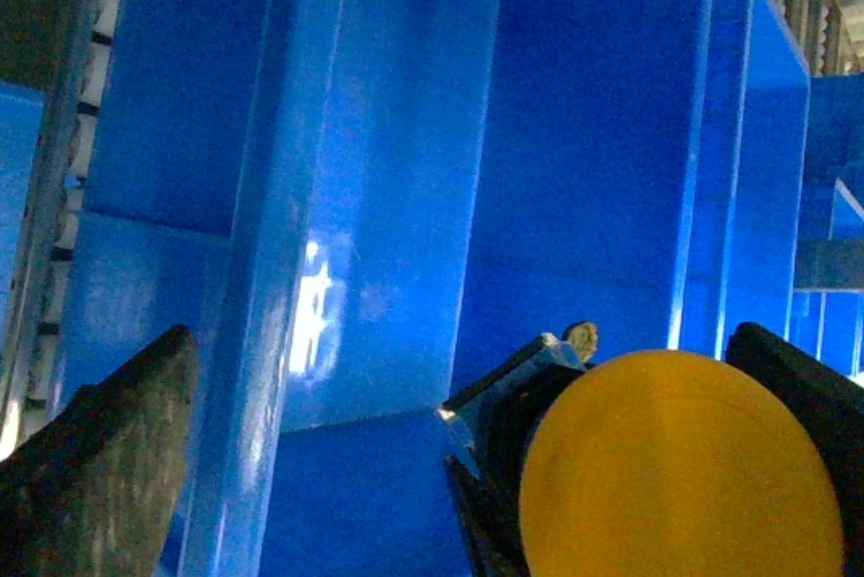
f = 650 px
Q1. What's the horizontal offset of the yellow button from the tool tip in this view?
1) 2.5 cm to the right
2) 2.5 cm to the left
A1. 1)

